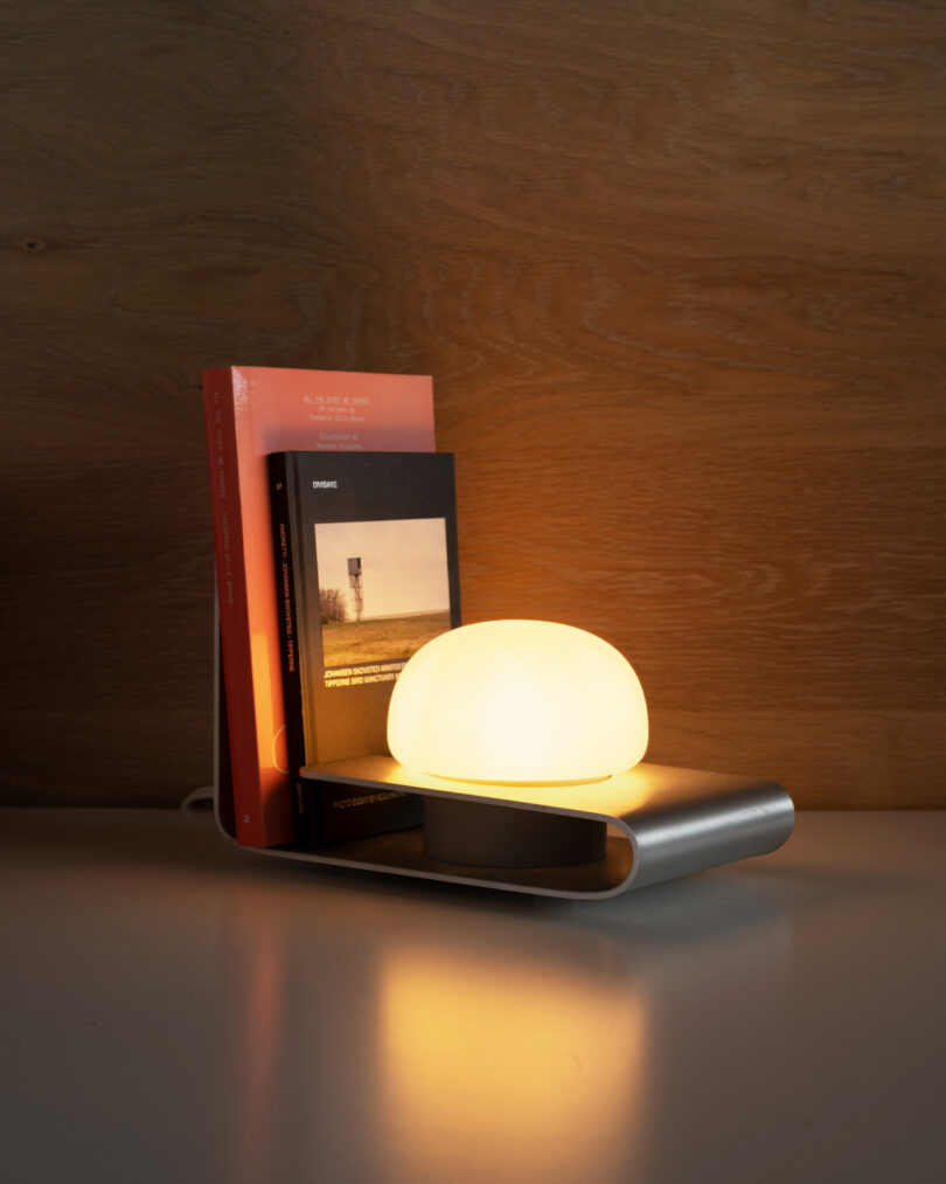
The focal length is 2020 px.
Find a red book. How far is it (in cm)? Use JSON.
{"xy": [250, 547], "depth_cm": 101.2}
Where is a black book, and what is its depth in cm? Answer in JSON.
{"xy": [357, 613], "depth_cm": 104.1}
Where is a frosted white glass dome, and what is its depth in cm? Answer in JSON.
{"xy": [517, 706], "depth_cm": 94.7}
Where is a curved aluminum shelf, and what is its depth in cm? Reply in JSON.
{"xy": [630, 809], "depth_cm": 91.8}
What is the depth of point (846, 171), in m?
1.129
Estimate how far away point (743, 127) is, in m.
1.134
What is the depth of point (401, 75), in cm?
115.6
